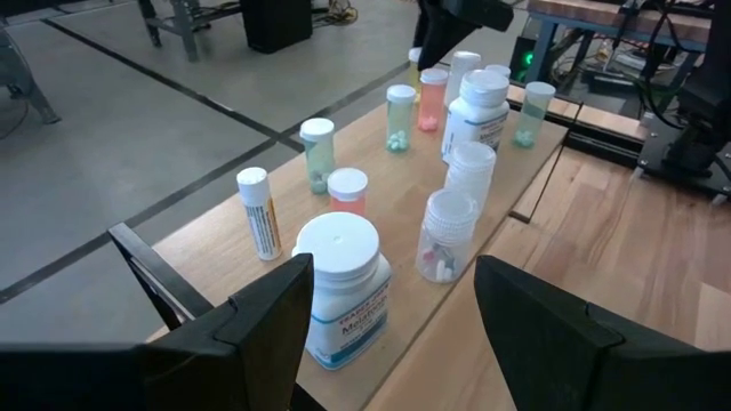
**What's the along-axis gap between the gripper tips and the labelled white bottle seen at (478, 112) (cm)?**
22.6 centimeters

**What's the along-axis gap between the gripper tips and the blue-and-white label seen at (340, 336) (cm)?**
5.9 centimeters

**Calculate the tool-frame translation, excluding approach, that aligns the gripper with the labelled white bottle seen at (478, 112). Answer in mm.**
right: 82 millimeters; up: 25 millimeters

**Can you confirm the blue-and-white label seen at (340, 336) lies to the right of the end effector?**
no

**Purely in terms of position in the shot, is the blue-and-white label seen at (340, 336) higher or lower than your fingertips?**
lower

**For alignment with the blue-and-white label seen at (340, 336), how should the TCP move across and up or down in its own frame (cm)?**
left: 2.4 centimeters; down: 7.1 centimeters

